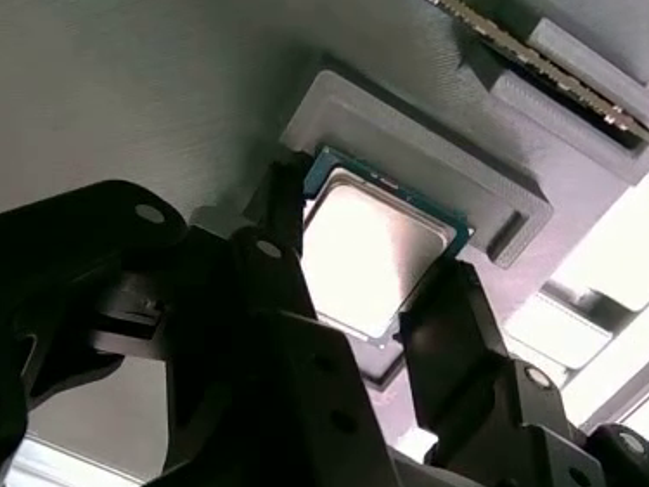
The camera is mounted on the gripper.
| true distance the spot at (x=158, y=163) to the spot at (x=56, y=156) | 2 centimetres |
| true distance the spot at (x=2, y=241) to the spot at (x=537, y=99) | 9 centimetres |
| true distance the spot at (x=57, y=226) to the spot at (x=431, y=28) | 8 centimetres |
